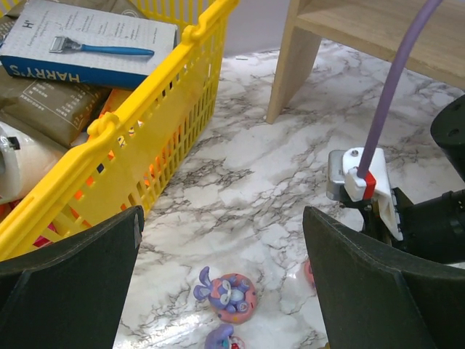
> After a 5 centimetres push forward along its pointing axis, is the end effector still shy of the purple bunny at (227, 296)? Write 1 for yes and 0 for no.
0
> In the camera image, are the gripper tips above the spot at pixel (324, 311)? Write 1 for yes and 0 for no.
1
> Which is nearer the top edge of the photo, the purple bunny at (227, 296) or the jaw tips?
the jaw tips
